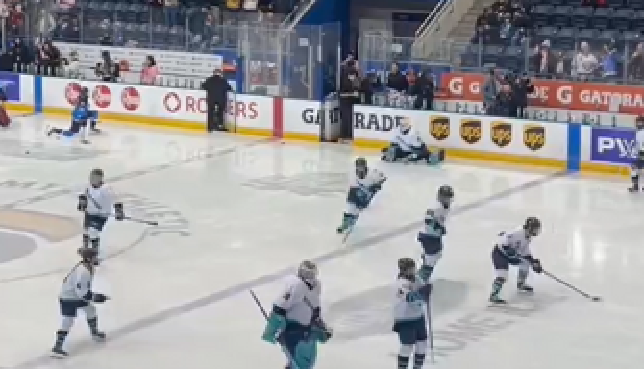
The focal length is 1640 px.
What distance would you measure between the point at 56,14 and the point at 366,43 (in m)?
6.23

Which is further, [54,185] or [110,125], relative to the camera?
[110,125]

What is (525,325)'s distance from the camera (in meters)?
15.2

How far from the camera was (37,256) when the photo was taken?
17.6 meters

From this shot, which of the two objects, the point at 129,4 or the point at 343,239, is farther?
the point at 129,4

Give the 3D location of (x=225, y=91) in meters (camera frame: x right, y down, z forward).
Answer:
(-1.56, -1.51, 26.55)

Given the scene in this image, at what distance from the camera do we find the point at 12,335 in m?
14.4

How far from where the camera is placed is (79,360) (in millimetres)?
13742

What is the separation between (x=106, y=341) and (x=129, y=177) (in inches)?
328

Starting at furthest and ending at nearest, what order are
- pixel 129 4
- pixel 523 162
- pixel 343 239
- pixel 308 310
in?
pixel 129 4, pixel 523 162, pixel 343 239, pixel 308 310

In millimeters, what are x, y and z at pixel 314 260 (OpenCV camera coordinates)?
(-85, 814, 17687)

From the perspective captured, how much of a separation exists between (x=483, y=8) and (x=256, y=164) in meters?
6.81

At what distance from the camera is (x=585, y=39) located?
85.1ft

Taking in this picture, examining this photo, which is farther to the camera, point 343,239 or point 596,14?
point 596,14

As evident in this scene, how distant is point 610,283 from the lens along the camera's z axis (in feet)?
55.5

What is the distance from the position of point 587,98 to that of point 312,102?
4.30m

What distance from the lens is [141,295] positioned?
52.5 feet

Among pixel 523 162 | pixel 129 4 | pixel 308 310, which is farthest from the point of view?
pixel 129 4

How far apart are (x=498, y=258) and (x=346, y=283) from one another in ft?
5.72

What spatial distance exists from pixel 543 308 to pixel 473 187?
261 inches

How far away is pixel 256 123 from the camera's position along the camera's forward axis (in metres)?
26.4

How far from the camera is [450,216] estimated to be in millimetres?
20277

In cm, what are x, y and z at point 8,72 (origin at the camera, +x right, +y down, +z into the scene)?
(-563, -202, 2916)
